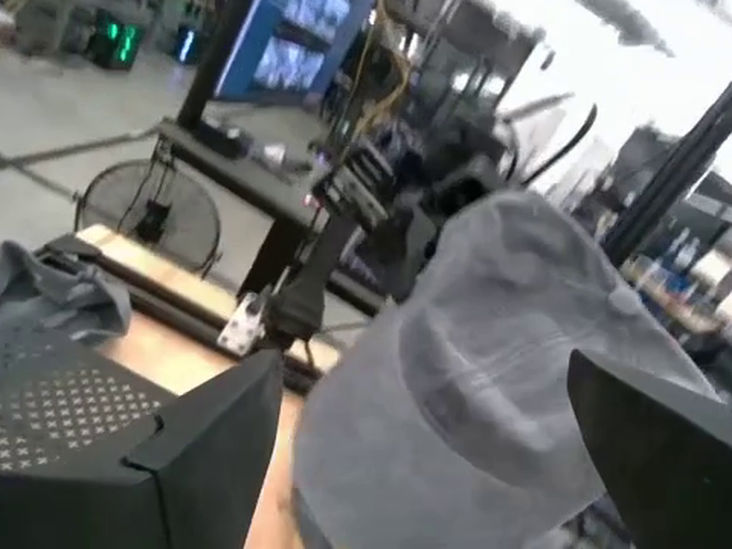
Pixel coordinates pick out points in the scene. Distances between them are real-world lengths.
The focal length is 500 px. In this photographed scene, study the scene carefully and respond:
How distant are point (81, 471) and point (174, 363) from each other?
0.72 m

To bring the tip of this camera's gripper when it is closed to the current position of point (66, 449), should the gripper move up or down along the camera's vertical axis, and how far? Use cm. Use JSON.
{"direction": "down", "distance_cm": 11.6}

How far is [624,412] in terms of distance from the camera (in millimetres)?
84

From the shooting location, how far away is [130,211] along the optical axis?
204.4cm

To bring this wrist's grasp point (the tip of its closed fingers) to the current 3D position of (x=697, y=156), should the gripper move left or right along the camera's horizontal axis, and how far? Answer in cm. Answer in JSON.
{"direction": "right", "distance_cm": 43.3}

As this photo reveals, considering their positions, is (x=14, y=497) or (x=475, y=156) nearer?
(x=14, y=497)

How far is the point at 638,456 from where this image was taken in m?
0.08

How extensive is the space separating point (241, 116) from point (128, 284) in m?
0.62

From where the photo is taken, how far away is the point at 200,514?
0.07 metres

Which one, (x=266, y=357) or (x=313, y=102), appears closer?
(x=266, y=357)

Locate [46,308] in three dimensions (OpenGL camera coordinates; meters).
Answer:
(-0.422, -0.045, -0.658)

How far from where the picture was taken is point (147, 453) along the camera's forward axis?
0.06 meters

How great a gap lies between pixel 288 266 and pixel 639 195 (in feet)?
2.45

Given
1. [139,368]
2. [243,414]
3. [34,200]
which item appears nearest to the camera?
[243,414]

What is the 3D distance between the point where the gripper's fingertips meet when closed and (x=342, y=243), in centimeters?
67.6

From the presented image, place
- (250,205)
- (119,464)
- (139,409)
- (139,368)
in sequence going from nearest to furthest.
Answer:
(119,464)
(139,409)
(139,368)
(250,205)

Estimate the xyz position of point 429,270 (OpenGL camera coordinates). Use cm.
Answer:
(4.0, 0.2, -30.9)

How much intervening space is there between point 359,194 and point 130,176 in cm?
191.5

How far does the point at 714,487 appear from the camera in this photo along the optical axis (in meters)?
0.07

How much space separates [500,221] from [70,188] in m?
2.92

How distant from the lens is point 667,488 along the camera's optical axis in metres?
0.07

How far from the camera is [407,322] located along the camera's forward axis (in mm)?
297

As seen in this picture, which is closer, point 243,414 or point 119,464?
point 119,464

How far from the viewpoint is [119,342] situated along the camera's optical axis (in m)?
0.70

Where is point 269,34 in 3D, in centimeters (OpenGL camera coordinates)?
(-21.9, 54.7, -113.1)

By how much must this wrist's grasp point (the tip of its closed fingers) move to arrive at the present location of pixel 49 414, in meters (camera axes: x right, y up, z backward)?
(-0.270, -0.093, -0.294)

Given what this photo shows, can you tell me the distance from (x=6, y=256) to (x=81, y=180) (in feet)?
8.18
